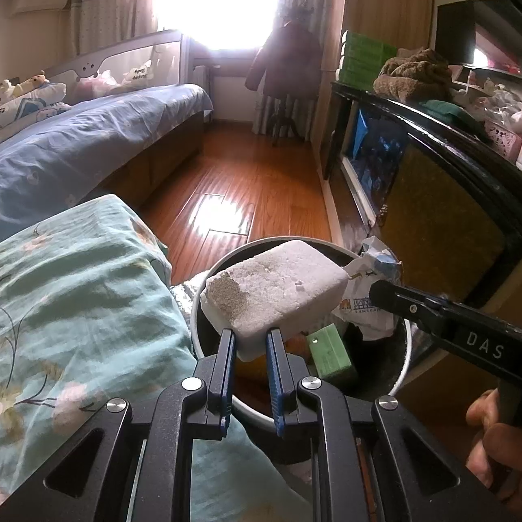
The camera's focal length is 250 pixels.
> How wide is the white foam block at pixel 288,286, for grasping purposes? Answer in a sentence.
The white foam block at pixel 288,286 measures 2.0 inches across.
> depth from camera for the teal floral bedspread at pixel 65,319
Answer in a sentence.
Relative to the camera, the teal floral bedspread at pixel 65,319 sits at a depth of 6.3 inches.
